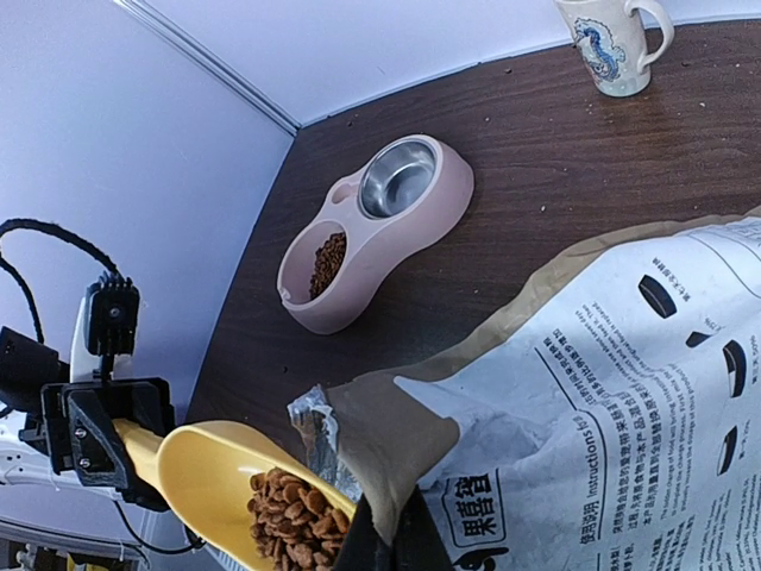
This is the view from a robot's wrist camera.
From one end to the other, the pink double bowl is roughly 28.9 cm.
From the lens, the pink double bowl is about 45.5 cm away.
